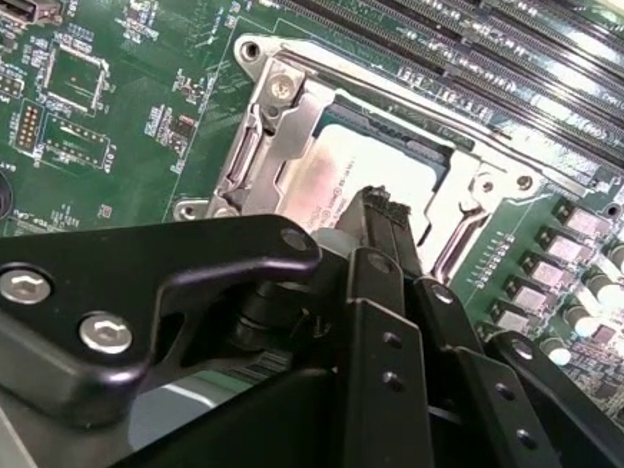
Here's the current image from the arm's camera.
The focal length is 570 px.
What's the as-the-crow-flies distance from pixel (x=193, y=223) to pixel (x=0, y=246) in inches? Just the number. 1.3
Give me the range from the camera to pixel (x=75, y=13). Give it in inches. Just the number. 6.6
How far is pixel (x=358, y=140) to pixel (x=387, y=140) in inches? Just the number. 0.4
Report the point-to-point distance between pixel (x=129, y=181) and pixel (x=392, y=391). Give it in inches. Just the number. 5.2
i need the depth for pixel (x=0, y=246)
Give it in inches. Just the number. 3.1
